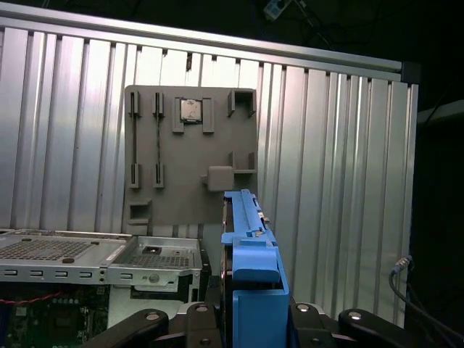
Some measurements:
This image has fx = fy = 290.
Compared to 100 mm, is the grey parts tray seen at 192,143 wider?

yes

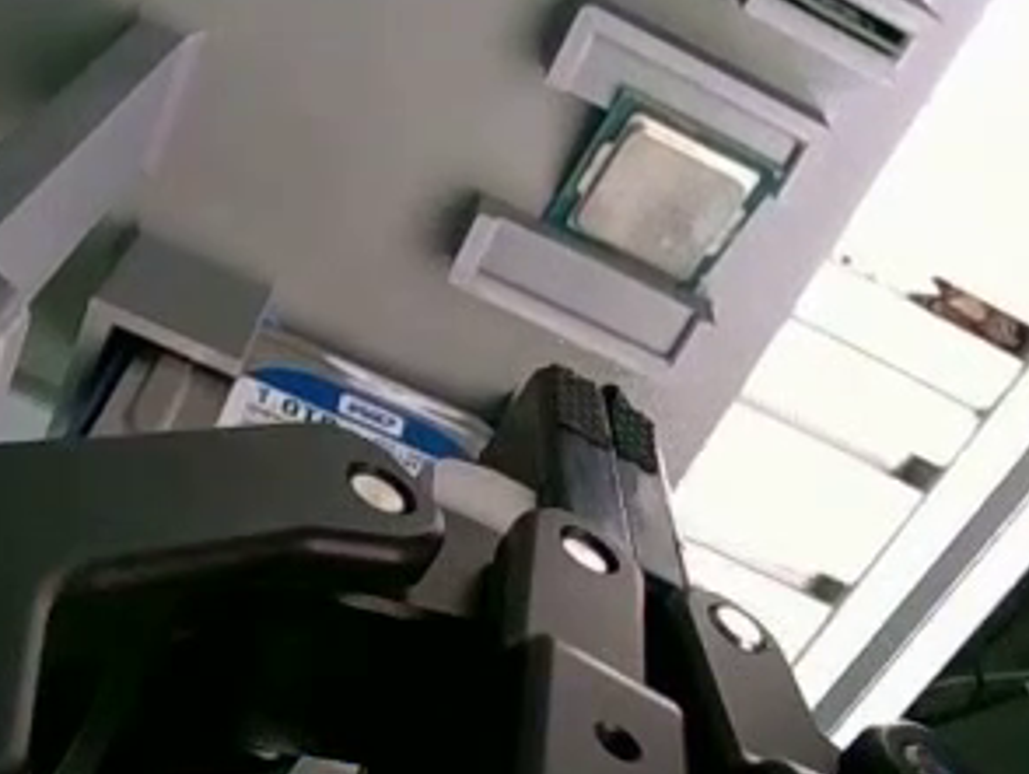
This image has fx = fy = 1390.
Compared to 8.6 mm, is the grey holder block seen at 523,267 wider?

yes

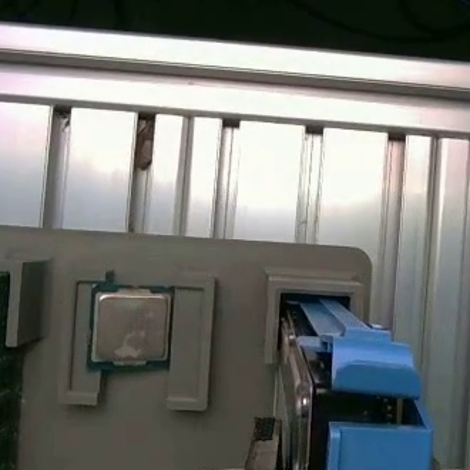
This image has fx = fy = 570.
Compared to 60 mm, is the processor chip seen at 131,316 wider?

no

